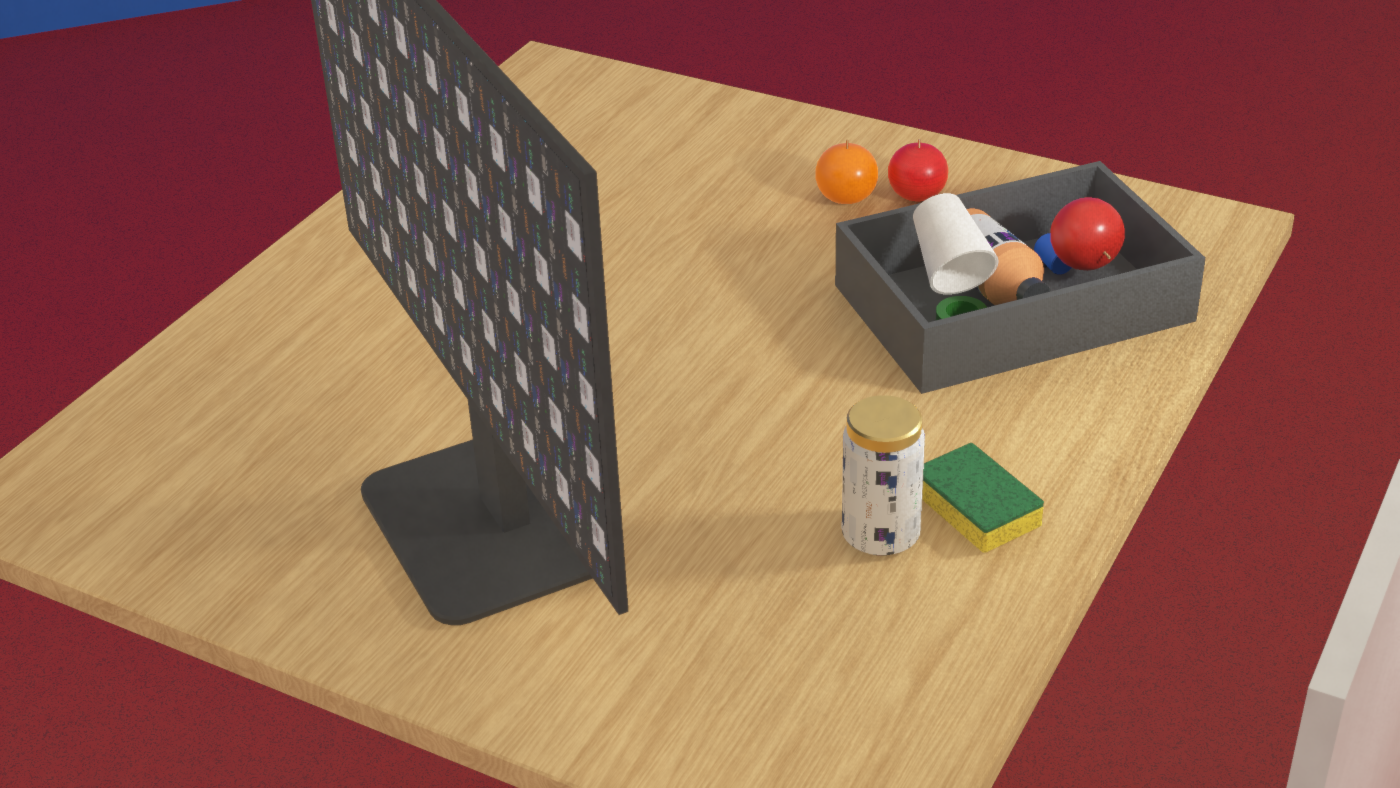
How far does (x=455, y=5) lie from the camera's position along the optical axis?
13.790ft

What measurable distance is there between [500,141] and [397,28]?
205mm

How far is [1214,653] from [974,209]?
2.915 ft

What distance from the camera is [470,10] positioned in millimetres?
4182

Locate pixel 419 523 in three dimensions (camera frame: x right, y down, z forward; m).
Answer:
(-0.245, 0.113, 1.726)

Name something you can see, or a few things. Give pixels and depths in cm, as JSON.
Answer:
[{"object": "sponge", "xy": [980, 497], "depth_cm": 170.1}, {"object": "monitor", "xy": [487, 306], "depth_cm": 150.2}]

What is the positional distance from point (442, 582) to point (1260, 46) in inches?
109.17

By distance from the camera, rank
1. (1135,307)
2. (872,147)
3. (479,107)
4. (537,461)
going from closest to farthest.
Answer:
(479,107), (537,461), (1135,307), (872,147)

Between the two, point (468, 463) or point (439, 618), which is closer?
point (439, 618)

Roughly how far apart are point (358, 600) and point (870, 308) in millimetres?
591

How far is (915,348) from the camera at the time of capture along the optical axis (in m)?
1.855

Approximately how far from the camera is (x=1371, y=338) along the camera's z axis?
3144mm

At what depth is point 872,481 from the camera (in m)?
1.634

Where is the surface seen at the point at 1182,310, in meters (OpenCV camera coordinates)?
(0.472, -0.082, 1.933)

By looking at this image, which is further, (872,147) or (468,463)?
(872,147)

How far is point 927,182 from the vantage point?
2.107 m

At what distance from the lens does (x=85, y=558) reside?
67.66 inches

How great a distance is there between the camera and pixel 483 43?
13.315 ft
